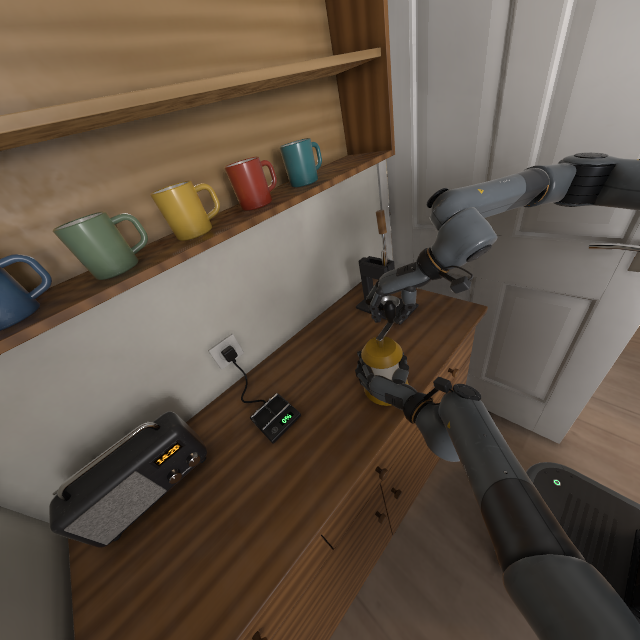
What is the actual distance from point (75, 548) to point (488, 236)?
104.1 cm

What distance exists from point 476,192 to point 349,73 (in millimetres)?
546

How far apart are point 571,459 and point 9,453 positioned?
1.921 m

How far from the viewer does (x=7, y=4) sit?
1.199 feet

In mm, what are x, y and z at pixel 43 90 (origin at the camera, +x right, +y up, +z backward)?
(-429, 356, -409)

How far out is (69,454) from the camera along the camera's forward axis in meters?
0.603

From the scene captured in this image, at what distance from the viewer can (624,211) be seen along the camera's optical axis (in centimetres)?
68.4

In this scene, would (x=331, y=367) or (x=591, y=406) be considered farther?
(x=591, y=406)

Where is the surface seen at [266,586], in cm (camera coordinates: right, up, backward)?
(-9.3, -46.4, -46.0)

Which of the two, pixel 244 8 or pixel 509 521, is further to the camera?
pixel 244 8

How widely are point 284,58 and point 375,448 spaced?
37.12 inches

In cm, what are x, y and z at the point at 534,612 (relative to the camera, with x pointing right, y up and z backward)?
(17.7, -24.2, -21.8)

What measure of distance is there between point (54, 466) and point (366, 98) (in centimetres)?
118.4

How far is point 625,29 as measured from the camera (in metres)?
0.535

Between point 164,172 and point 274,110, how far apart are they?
1.051ft

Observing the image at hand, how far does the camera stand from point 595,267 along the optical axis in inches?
30.78

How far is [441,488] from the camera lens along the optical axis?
1.227 metres

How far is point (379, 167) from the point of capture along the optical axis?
0.988 metres

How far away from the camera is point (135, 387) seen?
654 mm

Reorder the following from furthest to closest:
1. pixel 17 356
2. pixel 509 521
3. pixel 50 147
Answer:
pixel 17 356 > pixel 50 147 > pixel 509 521

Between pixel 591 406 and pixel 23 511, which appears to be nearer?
pixel 23 511

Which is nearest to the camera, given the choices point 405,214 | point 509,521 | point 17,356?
point 509,521

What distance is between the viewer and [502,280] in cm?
98.5
